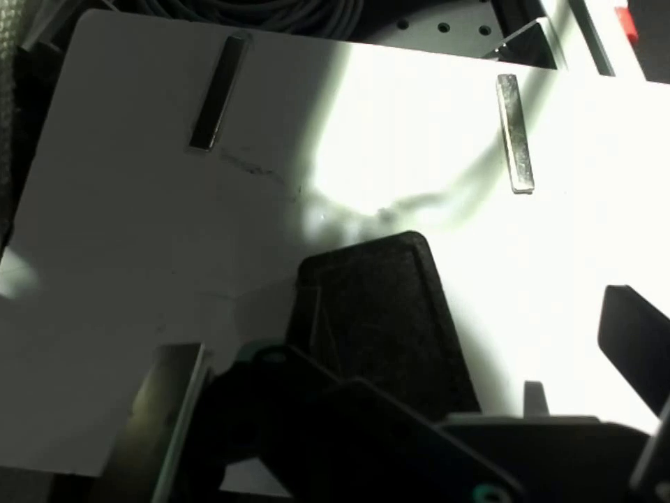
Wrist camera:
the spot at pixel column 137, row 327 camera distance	8 in
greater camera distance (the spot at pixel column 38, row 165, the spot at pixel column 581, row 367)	the spot at pixel column 38, row 165
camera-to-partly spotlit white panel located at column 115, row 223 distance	9 in
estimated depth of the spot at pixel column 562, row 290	8 in
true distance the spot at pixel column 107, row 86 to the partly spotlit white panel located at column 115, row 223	3 in
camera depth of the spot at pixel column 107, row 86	10 in
